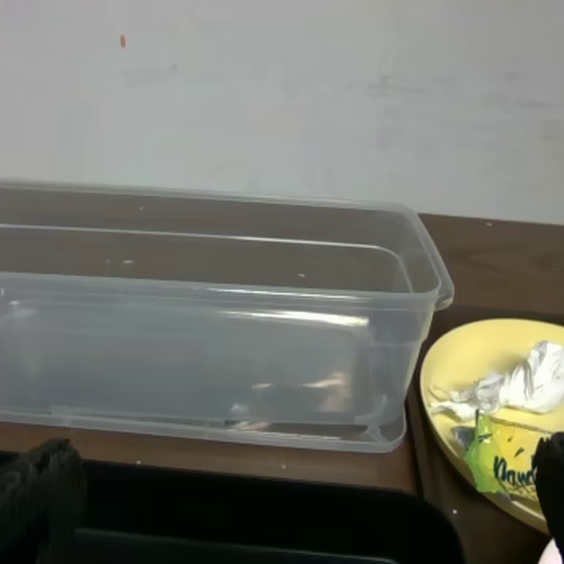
From the end effector fingertips to the tub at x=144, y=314 it is 18.9cm.
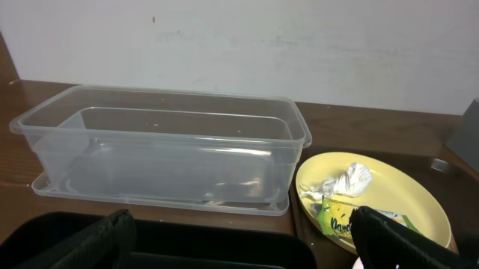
From the end effector fingertips to the plate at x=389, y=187 it is 34.0cm.
